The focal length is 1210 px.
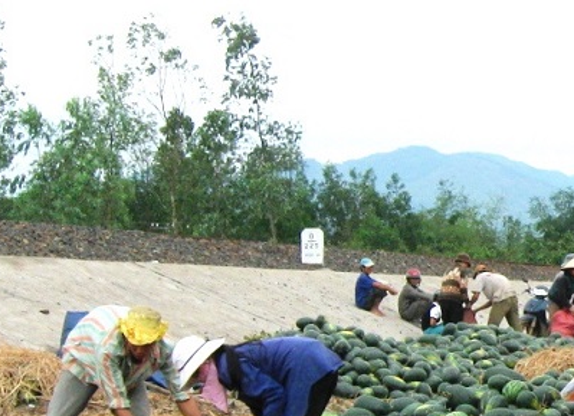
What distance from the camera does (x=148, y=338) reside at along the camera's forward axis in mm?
6813

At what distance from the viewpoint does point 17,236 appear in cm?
2134

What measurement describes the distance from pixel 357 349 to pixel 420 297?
305 inches

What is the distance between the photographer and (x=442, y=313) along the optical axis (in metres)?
18.1

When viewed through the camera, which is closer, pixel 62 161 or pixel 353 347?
pixel 353 347

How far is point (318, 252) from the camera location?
24.8m

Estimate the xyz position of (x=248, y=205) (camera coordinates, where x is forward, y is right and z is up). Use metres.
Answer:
(38.65, -1.22, 0.09)

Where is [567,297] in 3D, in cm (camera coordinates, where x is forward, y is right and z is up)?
(1588, 372, -119)

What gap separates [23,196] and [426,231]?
15.7 m

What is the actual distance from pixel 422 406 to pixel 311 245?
48.4 ft

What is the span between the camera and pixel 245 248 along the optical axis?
86.3ft

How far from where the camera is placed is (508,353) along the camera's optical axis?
45.4ft

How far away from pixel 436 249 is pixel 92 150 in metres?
13.3

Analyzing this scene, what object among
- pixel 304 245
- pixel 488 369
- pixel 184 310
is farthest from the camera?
pixel 304 245

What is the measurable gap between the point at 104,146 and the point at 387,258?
428 inches

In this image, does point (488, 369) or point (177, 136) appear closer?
point (488, 369)

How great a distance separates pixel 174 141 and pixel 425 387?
2843 centimetres

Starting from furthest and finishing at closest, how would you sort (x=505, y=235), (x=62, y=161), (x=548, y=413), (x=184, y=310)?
(x=505, y=235) → (x=62, y=161) → (x=184, y=310) → (x=548, y=413)

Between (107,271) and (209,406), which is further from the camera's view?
(107,271)

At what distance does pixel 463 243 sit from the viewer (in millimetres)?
44128

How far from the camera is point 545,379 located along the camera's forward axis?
430 inches

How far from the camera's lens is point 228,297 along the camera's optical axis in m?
20.0

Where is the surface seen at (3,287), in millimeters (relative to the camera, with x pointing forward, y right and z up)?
(16878, -3843, -1081)
